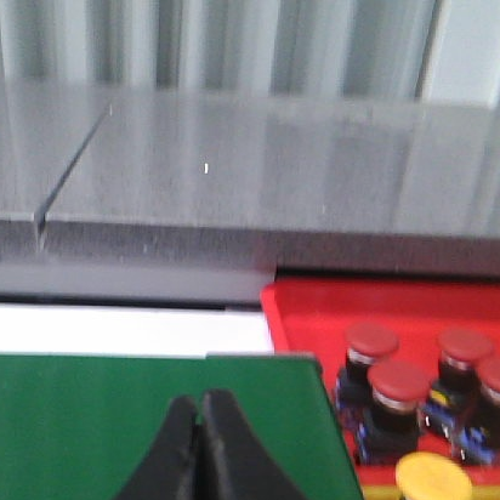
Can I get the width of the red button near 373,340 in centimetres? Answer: 3.4
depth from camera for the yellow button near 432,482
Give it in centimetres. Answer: 29.5
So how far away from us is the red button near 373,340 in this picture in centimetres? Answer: 40.4
